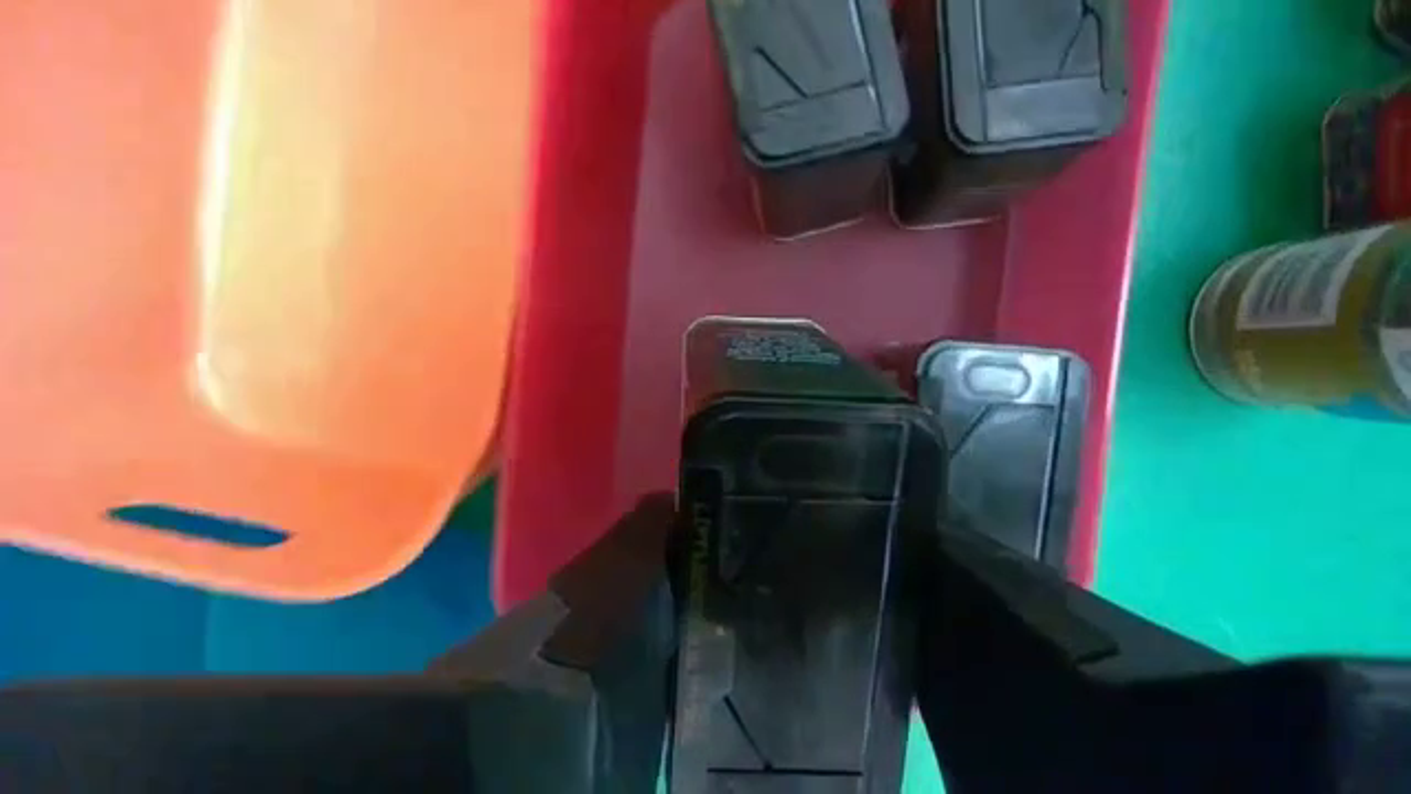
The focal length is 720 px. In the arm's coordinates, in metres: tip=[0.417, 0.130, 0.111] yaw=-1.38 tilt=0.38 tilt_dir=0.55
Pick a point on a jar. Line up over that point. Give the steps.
Jar: pixel (1301, 320)
Where the gripper would land: (784, 523)
Gap right in the picture: about 0.112 m
Gap up in the picture: about 0.036 m
Picture right, in the arm's axes = (cos(yaw), sin(yaw)) = (cos(-1.38), sin(-1.38)) = (0.190, -0.982)
Picture up, in the arm's axes = (-sin(yaw), cos(yaw)) = (0.982, 0.190)
Move = gap right * picture right + gap up * picture up = 0.112 * (0.190, -0.982) + 0.036 * (0.982, 0.190) = (0.057, -0.103) m
Goal = tip + move = (0.417, 0.130) + (0.057, -0.103) = (0.474, 0.027) m
Distance to move = sqrt(0.057^2 + (-0.103)^2) = 0.118 m
Lined up before moving (within 0.02 m)? 0.118 >= 0.02, so no
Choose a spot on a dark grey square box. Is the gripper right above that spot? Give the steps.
Dark grey square box: pixel (796, 508)
Where the gripper would land: (784, 523)
Gap right in the picture: about 0.002 m
Gap up in the picture: about 0.006 m
Picture right, in the arm's axes = (cos(yaw), sin(yaw)) = (cos(-1.38), sin(-1.38)) = (0.190, -0.982)
Picture up, in the arm's axes = (-sin(yaw), cos(yaw)) = (0.982, 0.190)
Move = gap right * picture right + gap up * picture up = 0.002 * (0.190, -0.982) + 0.006 * (0.982, 0.190) = (0.006, -0.001) m
Goal = tip + move = (0.417, 0.130) + (0.006, -0.001) = (0.423, 0.129) m
Distance to move = sqrt(0.006^2 + (-0.001)^2) = 0.006 m
Lined up (within 0.02 m)? 0.006 < 0.02, so yes
